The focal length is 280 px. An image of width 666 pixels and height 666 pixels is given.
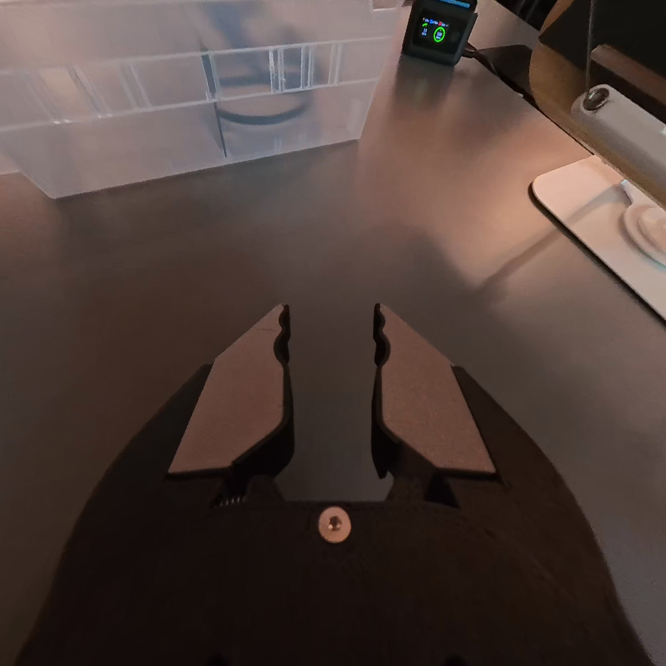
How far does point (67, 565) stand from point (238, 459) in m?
0.031

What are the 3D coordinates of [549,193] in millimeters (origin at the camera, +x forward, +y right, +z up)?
(273, 211, 137)

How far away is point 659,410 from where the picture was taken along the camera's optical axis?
7.61 inches

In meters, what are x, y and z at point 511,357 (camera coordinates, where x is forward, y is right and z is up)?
(0.198, 0.126, -0.018)

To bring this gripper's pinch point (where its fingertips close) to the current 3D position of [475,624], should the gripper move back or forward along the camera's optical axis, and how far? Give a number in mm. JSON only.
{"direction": "back", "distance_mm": 113}

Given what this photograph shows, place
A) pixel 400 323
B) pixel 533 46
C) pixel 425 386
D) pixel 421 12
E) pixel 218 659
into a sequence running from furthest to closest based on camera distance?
pixel 533 46, pixel 421 12, pixel 400 323, pixel 425 386, pixel 218 659

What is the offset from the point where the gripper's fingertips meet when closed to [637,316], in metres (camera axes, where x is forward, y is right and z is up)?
(0.073, 0.247, -0.001)

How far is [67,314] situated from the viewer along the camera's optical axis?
0.174 metres

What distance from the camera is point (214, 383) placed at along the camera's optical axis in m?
0.085

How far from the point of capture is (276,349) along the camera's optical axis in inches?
3.98

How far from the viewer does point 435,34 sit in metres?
0.338

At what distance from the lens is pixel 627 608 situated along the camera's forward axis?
14.3 centimetres

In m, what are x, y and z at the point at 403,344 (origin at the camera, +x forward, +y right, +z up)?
(0.104, 0.026, -0.004)

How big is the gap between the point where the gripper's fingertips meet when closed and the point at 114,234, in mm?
174

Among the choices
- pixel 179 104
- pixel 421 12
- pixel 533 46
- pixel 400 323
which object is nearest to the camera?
pixel 400 323

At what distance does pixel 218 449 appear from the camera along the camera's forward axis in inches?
2.62

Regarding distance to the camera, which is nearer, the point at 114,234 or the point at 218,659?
the point at 218,659

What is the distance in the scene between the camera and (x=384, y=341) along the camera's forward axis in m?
0.106

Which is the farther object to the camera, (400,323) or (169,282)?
(169,282)

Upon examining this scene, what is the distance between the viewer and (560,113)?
19.7cm

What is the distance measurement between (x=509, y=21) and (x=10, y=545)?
0.804m

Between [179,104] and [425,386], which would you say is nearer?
[425,386]

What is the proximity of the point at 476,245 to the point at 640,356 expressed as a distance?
0.146 m

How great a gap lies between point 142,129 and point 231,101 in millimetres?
64

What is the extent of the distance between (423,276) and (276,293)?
0.114 metres

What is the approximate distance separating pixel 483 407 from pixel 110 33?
24.8cm

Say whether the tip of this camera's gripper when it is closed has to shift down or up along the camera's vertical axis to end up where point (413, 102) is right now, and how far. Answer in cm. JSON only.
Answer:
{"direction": "up", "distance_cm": 25.0}
